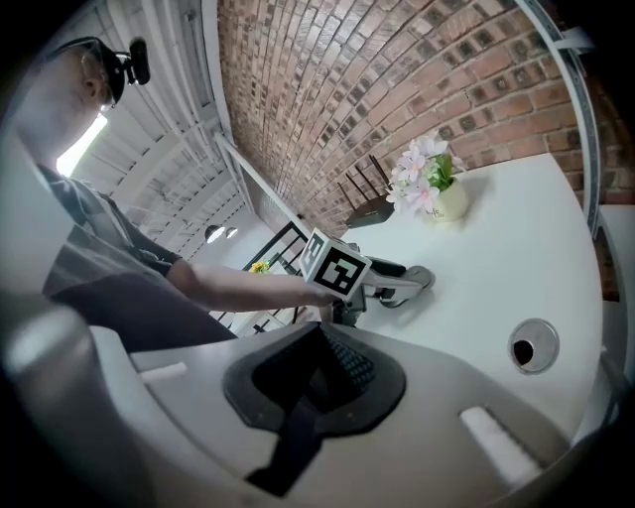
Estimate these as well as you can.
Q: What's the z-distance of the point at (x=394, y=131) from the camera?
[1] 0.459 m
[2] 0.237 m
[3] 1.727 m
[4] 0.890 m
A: [1] 0.459 m
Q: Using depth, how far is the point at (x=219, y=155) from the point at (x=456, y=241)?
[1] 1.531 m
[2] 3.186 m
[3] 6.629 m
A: [2] 3.186 m
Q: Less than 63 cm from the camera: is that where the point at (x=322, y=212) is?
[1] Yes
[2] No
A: [2] No
